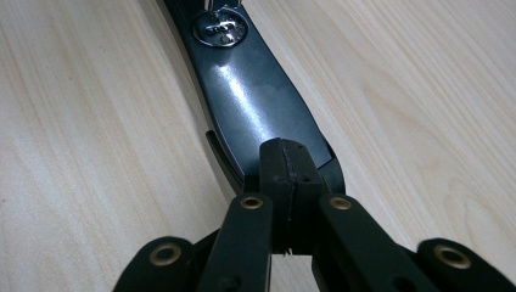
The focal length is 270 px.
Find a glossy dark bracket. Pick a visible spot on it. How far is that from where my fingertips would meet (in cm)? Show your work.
Where the fingertips would meet: at (278, 161), depth ≈ 11.2 cm
Glossy dark bracket: at (257, 112), depth ≈ 12.1 cm
Forward = object depth − fingertip depth = 12.1 − 11.2 = 0.9 cm
Right of the fingertips ≈ -0.9 cm
Down from the fingertips ≈ -2.2 cm
Straight-line distance = √(forward² + right² + down²) = √(0.9² + (-0.9)² + (-2.2)²) = 2.5 cm
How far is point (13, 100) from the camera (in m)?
0.113
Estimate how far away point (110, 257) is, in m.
0.102
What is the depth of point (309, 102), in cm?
14.9
